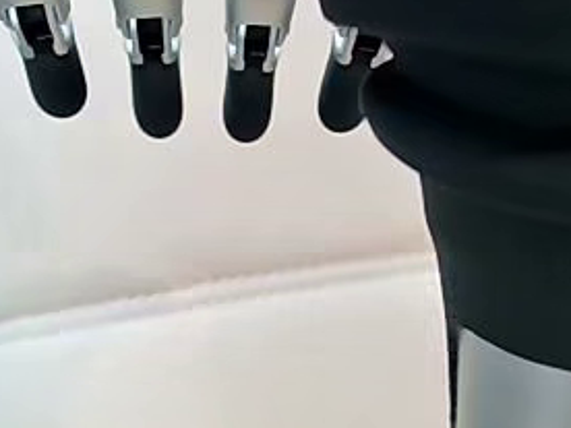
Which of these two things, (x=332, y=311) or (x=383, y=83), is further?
(x=332, y=311)

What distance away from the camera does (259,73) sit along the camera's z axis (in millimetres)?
164

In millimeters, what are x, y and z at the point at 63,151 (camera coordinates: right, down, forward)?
(-90, -25, 253)

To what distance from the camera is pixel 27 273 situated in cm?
25.0

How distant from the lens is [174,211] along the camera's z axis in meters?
0.254

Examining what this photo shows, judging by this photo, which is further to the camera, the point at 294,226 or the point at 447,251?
the point at 294,226

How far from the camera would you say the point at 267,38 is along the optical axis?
0.517 feet

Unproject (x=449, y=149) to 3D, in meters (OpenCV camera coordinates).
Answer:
(0.015, -0.006, 0.064)

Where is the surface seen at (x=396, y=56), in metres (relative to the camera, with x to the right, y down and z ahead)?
(0.011, -0.015, 0.067)

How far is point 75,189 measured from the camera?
0.251 m

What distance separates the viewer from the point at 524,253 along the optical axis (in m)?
0.065

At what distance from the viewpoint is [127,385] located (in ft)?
0.780

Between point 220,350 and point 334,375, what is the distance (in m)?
0.048

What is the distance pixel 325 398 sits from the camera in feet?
0.843

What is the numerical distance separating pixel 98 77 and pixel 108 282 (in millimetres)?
83

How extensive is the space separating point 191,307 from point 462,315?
0.184 metres

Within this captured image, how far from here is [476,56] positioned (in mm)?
58

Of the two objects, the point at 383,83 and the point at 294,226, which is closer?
the point at 383,83

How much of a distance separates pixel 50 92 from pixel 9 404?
14.9 centimetres

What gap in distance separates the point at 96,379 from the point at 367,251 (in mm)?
125
